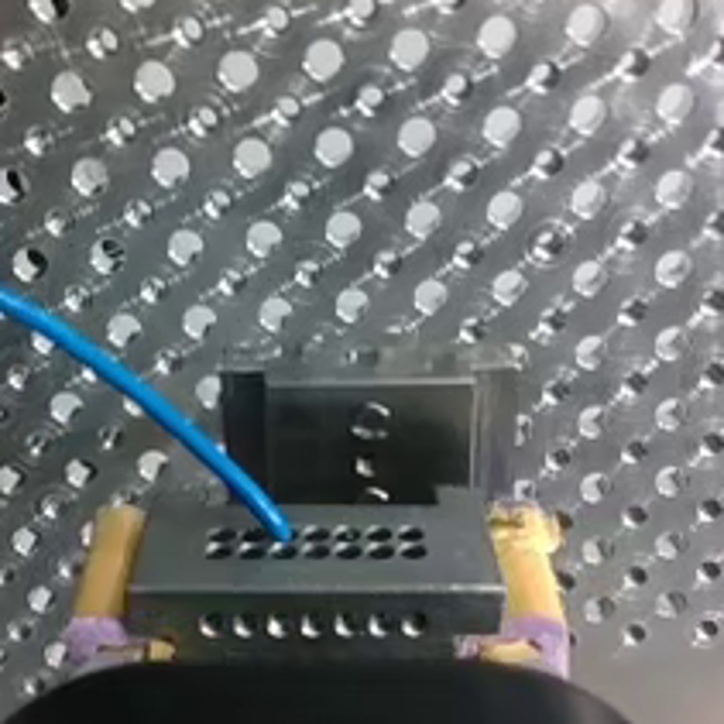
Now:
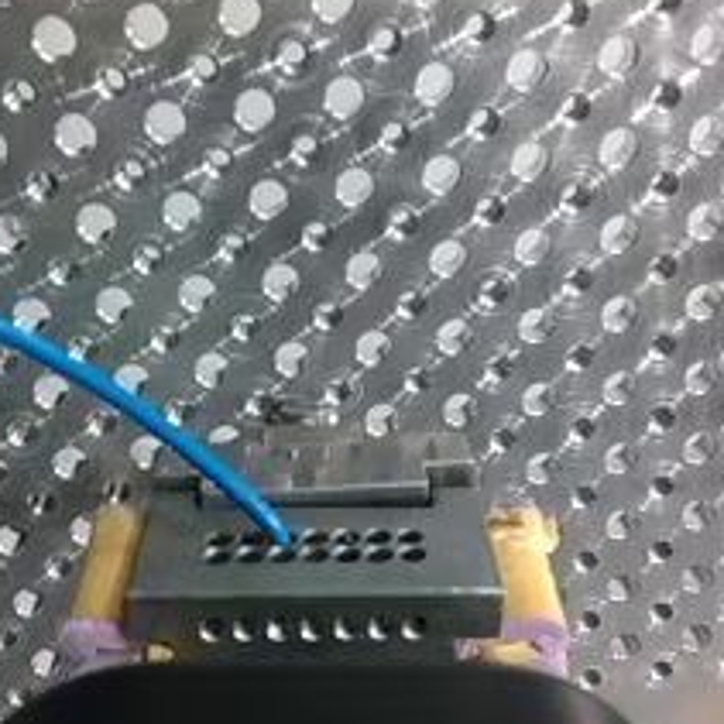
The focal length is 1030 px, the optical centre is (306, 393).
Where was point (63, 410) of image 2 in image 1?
[134, 349]
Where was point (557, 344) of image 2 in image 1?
[611, 298]
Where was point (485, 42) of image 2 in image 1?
out of view
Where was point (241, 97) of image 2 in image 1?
[311, 47]
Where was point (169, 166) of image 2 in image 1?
[241, 113]
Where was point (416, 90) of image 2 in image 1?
[480, 43]
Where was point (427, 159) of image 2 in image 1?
[488, 111]
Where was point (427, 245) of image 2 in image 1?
[485, 196]
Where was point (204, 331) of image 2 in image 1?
[270, 275]
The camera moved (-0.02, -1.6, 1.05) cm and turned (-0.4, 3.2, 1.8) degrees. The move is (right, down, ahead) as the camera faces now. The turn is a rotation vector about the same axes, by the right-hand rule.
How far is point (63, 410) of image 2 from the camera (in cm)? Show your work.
In image 1: (134, 349)
Lens distortion: small
With the camera's turn undone = (134, 349) rotated by (0.4, -3.2, -1.8) degrees = (73, 348)
Disparity in y = 348 - 410 = -62 px
Pixels from centre = 348 - 393 = -45 px
Depth = (focal length · move down - pixels from centre · move ahead) / disparity = (1030 · (-1.6) - (-45) · 1.05) / (-62) = (-1648 - (-47.25)) / (-62) = -1600.75 / (-62) = 25.8 cm
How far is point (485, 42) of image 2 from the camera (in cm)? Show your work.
In image 1: out of view, so can't triangulate
Estimated depth ≈ 21.9 cm
